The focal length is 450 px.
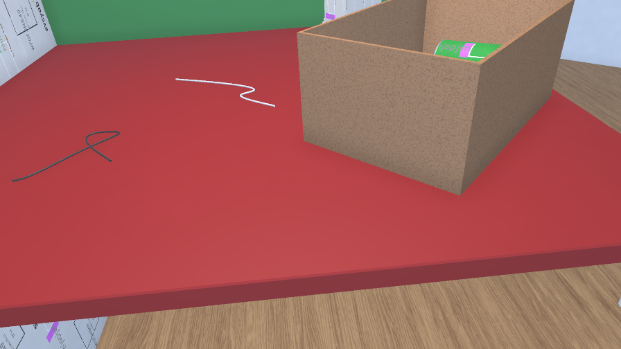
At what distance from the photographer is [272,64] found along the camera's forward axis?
103.6 cm

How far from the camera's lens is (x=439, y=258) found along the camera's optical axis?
469 mm

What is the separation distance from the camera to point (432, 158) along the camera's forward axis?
56.5 cm

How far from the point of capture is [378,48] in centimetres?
54.4

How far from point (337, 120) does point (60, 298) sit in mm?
403

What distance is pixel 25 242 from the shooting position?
1.724ft

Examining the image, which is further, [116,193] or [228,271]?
[116,193]

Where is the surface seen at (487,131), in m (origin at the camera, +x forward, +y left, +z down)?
(0.567, -0.225, -0.055)

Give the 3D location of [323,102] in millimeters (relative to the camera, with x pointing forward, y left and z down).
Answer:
(644, -19, -104)

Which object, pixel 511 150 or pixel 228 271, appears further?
pixel 511 150

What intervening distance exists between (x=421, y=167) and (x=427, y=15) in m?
0.432

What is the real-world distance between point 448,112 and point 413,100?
1.80 inches

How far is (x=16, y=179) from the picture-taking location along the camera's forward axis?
645mm

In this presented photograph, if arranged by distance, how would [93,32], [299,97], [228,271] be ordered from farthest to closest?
[93,32]
[299,97]
[228,271]

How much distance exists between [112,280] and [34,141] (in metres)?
0.423

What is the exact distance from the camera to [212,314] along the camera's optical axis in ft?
4.720

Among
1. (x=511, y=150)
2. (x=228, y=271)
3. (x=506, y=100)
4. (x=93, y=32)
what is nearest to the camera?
(x=228, y=271)

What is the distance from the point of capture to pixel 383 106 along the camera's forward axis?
1.896 feet

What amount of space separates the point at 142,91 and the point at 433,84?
0.645 meters

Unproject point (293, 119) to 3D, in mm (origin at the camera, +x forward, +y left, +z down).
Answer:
(778, 30, -96)

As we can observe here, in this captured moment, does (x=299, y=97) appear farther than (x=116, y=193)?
Yes

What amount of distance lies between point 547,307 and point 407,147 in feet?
3.664

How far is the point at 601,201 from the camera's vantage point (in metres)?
0.538
